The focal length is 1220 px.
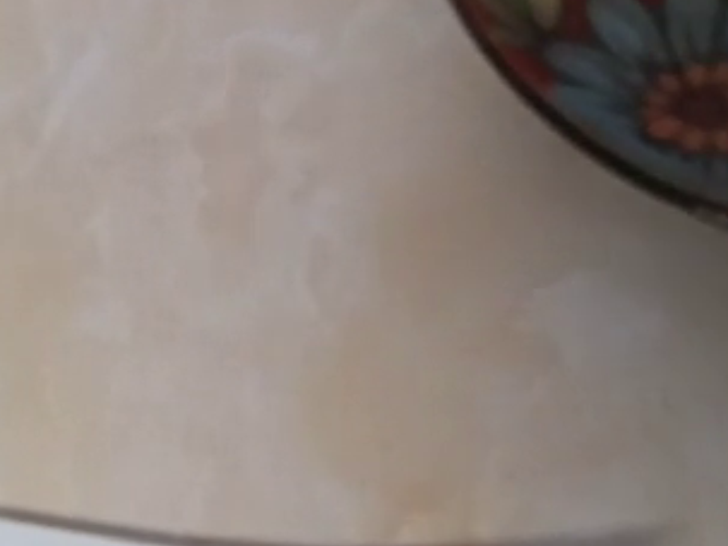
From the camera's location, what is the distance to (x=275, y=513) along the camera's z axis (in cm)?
20.3

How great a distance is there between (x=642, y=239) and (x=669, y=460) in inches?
1.34

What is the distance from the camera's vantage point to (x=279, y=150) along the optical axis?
21.7 cm

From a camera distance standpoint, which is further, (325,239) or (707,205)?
(325,239)

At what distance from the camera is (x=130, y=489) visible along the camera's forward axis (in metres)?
0.21

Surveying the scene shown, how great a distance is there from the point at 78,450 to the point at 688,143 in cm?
12.0

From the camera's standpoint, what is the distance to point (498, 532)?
18.8 centimetres

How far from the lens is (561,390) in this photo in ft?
0.62

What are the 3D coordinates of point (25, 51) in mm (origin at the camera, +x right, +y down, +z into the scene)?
(-70, -45, 244)

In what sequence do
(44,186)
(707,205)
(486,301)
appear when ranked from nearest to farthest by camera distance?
(707,205), (486,301), (44,186)

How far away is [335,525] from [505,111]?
7.3 centimetres

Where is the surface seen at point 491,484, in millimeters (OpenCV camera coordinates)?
(20, 33, 191)

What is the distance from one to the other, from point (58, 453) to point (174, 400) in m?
0.03

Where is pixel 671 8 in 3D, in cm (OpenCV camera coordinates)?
(4.8, -4.0, 18.6)

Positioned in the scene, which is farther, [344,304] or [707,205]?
[344,304]

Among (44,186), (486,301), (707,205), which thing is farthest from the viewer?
(44,186)

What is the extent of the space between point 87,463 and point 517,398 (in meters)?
0.08

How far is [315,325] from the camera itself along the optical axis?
20.7 centimetres

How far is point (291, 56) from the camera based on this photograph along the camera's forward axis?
0.722 ft

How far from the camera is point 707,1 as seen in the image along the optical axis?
7.27 inches

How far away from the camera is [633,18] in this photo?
7.33 inches

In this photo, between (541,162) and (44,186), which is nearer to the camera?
(541,162)

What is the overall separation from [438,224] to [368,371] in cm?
2.7
